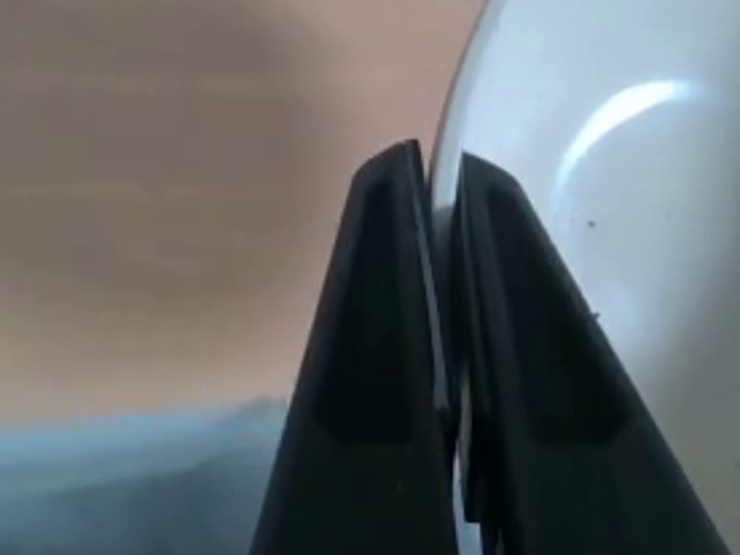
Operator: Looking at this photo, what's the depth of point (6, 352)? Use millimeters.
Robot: about 250 mm
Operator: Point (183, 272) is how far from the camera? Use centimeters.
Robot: about 27.7 cm
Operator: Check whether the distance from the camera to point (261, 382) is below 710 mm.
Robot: yes
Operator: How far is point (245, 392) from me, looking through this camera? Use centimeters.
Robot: about 28.4 cm
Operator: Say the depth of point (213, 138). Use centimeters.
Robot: about 28.9 cm
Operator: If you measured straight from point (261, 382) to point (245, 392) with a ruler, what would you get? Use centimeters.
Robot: about 0.6 cm
